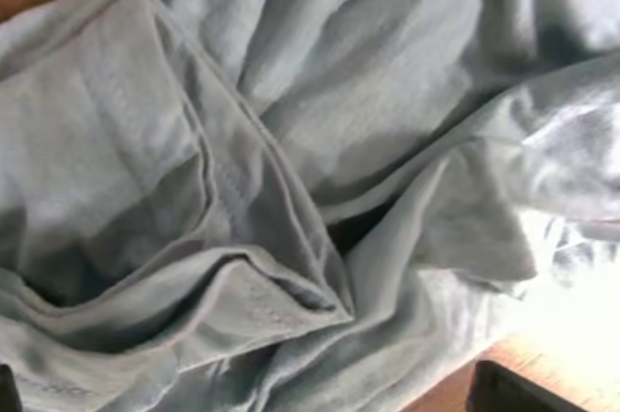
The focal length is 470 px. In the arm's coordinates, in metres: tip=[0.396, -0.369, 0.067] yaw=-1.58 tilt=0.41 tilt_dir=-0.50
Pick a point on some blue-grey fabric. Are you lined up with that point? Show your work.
Blue-grey fabric: pixel (215, 199)
Spot straight below the gripper: (217, 330)
Error right in the picture ≈ 0.001 m
Error up in the picture ≈ 0.036 m
Picture right, in the arm's axes = (cos(yaw), sin(yaw)) = (cos(-1.58), sin(-1.58)) = (-0.009, -1.000)
Picture up, in the arm's axes = (-sin(yaw), cos(yaw)) = (1.000, -0.009)
Move = error right × picture right + error up × picture up = 0.001 × (-0.009, -1.000) + 0.036 × (1.000, -0.009) = (0.036, -0.001) m
Target = tip + move = (0.396, -0.369) + (0.036, -0.001) = (0.432, -0.370) m
Distance to move = √(0.036² + (-0.001)²) = 0.036 m
Lined up (within 0.02 m)? 0.036 ≥ 0.02, so no
